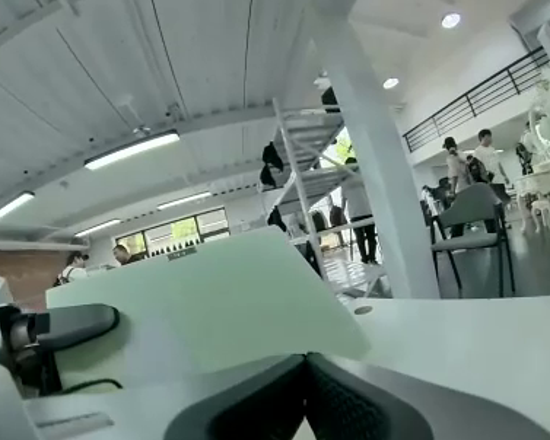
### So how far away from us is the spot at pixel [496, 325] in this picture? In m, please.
It's 0.270 meters away.

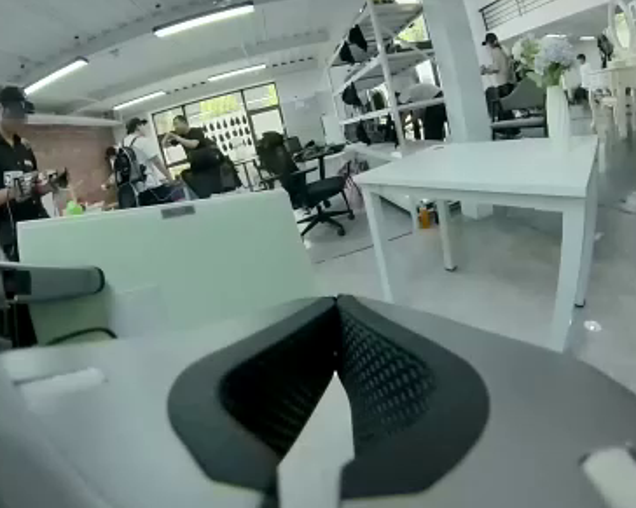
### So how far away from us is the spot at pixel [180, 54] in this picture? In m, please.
It's 3.338 meters away.

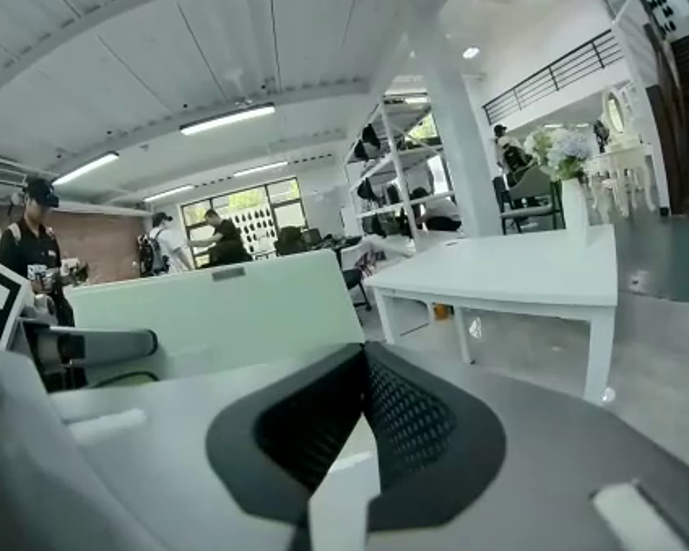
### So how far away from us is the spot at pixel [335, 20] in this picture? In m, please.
It's 1.518 meters away.

